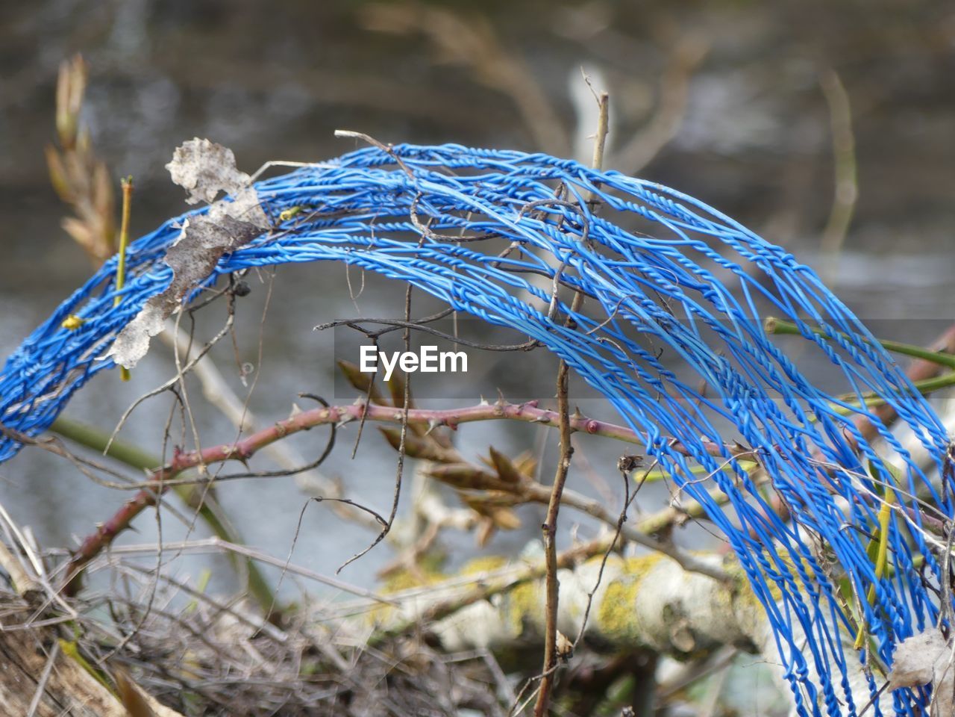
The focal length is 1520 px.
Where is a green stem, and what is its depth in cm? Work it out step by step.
Pixel: (181, 491)
Endpoints: (61, 416), (273, 590)
Size in the image = sqrt((273 - 61)**2 + (590 - 416)**2) = 274 px
Real size ~ 9.9 cm
Depth = focal length * real size / size in the image = 1520 * 9.9 / 274 = 54.9 cm
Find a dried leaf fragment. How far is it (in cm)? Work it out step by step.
Pixel: (196, 238)
Endpoints: (133, 366), (234, 156)
Size in the image = sqrt((234 - 133)**2 + (366 - 156)**2) = 233 px
Real size ~ 6.7 cm
Depth = focal length * real size / size in the image = 1520 * 6.7 / 233 = 43.7 cm
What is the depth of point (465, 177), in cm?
44.0
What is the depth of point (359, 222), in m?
0.449
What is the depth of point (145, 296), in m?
0.450
